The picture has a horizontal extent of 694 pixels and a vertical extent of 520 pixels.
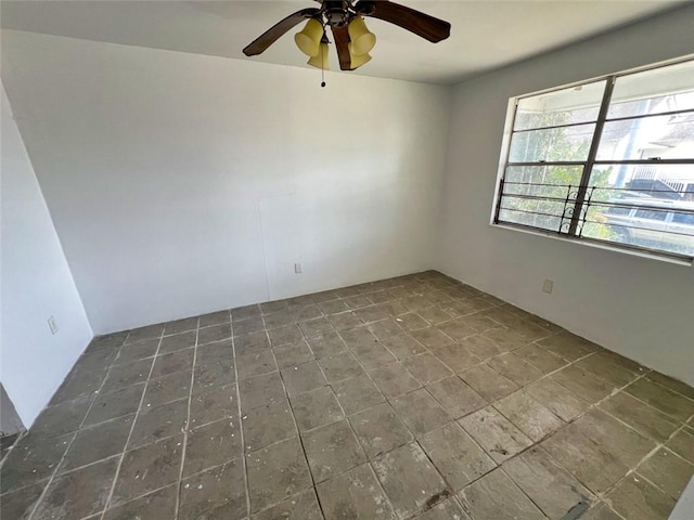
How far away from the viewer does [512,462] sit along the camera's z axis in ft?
4.61

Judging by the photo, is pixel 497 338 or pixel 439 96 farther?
pixel 439 96

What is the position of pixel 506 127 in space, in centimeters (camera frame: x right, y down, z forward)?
(164, -136, 284)

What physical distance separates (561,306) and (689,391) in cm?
89

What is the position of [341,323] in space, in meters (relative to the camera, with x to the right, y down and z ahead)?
(-0.06, 0.61, 2.67)

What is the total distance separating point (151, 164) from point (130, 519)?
2.36 meters

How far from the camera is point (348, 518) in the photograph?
3.85ft

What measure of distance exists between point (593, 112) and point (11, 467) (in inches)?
174

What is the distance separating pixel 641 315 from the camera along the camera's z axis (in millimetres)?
2055

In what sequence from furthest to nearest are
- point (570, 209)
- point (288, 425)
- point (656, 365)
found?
1. point (570, 209)
2. point (656, 365)
3. point (288, 425)

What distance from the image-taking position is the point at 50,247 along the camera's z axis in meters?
2.10

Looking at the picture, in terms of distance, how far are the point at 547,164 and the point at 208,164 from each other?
3153 millimetres

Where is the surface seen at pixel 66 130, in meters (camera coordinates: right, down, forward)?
(-2.10, -0.97, 2.07)

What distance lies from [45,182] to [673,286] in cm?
460

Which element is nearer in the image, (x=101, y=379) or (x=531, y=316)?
(x=101, y=379)

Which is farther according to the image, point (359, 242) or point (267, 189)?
point (359, 242)

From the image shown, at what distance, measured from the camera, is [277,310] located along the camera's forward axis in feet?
9.58

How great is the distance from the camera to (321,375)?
2012 millimetres

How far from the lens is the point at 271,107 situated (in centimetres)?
260

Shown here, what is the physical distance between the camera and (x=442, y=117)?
3.43 meters

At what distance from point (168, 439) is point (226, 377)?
1.63 feet

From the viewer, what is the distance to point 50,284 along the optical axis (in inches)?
80.0

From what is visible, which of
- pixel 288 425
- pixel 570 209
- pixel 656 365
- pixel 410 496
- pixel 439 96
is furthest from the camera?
pixel 439 96
